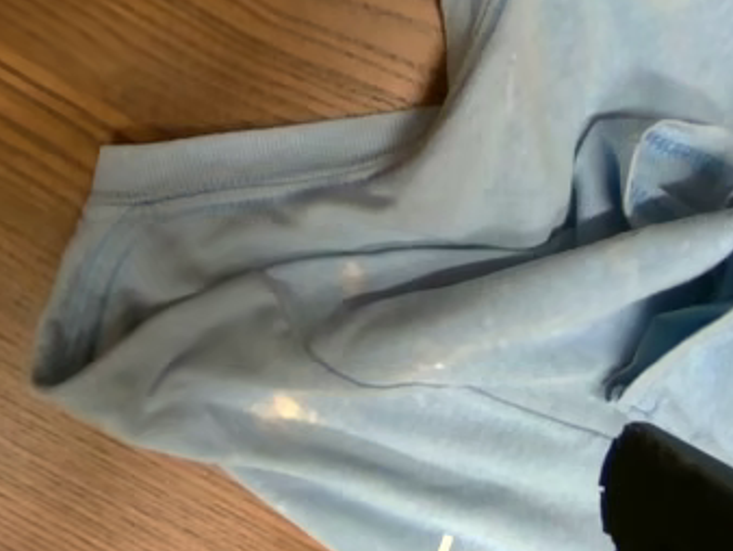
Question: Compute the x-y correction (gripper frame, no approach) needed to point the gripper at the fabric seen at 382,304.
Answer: 1.4 in to the right, 2.3 in down

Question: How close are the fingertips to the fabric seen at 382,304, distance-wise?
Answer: 5.4 in

